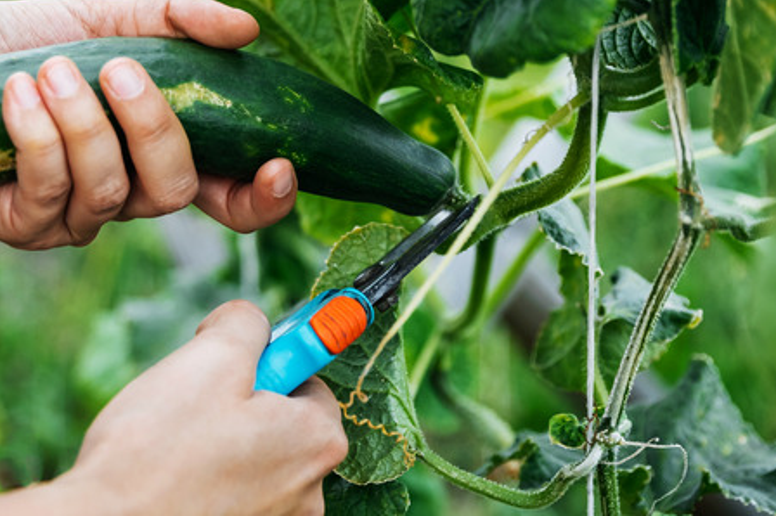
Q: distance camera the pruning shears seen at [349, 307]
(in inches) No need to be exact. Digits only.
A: 21
